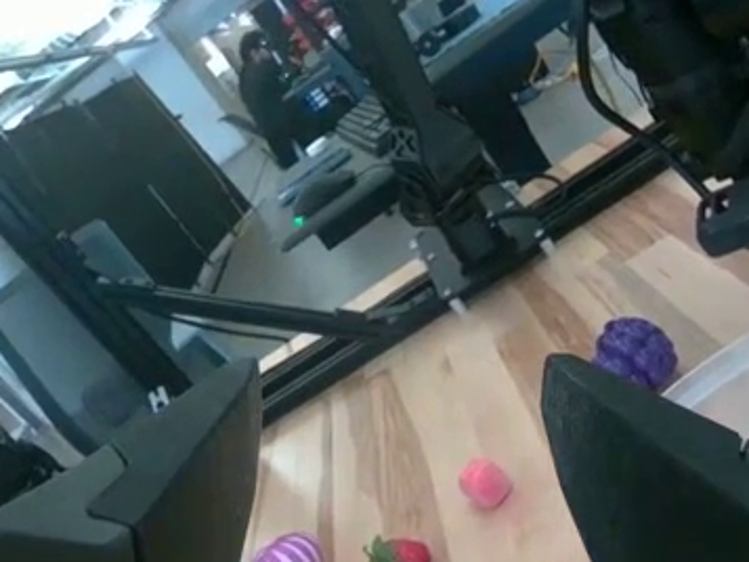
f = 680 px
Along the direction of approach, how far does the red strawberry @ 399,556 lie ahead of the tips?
0.244 m more.
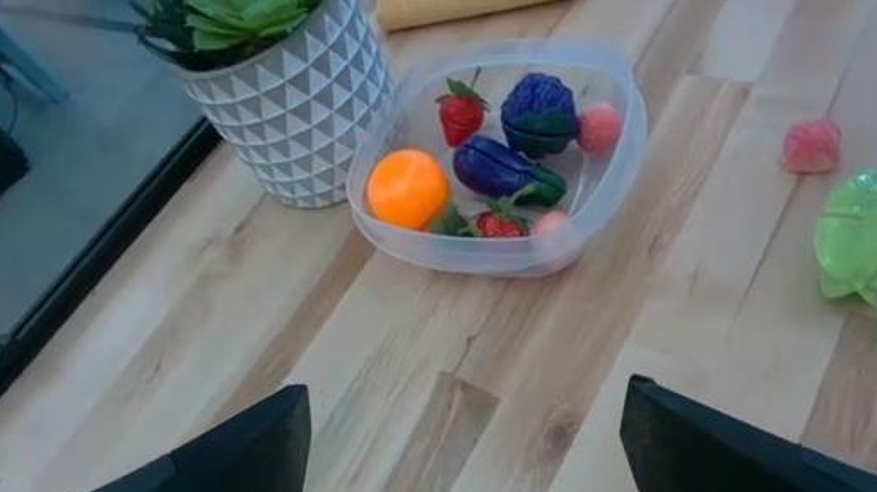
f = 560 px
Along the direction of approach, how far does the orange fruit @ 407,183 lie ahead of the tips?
0.247 m more.
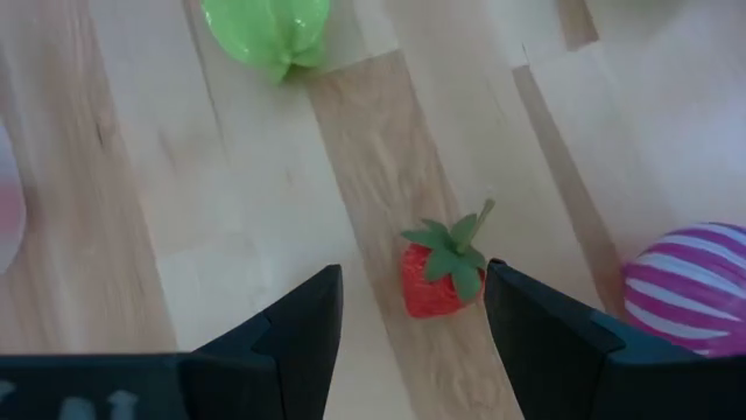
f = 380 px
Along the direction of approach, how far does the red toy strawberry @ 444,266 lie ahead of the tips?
0.021 m more.
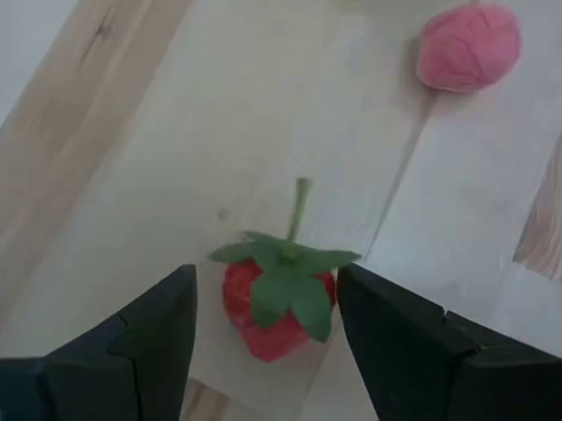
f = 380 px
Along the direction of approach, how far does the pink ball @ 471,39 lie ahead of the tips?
0.033 m more.
